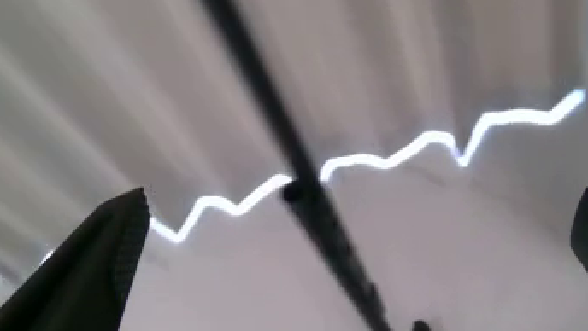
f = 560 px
Question: What depth does the camera see point (499, 23) at?
A: 0.6 feet B: 2.1 feet C: 1.2 feet D: 3.9 feet
Answer: D: 3.9 feet

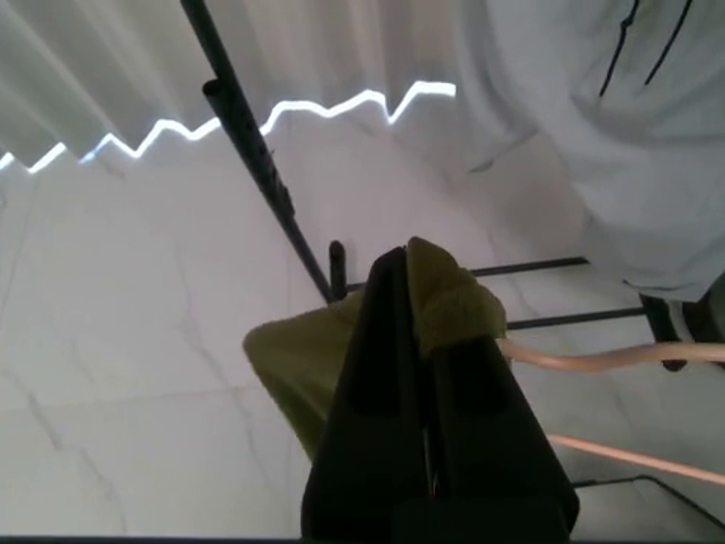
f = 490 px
Question: What depth does the camera see point (289, 301) at?
A: 2.7 feet B: 6.3 feet C: 4.1 feet D: 9.7 feet
Answer: C: 4.1 feet

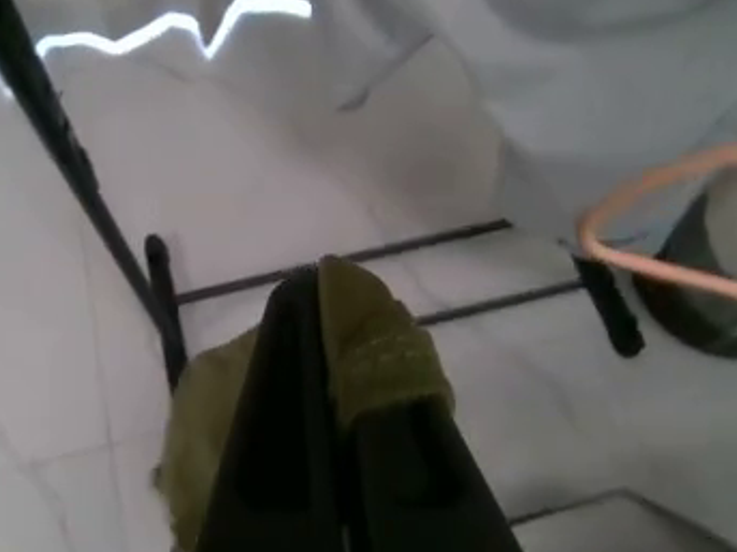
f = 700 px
Question: What depth does the camera see point (239, 181) at?
A: 35.6 feet B: 4.3 feet C: 8.7 feet D: 17.6 feet
Answer: B: 4.3 feet

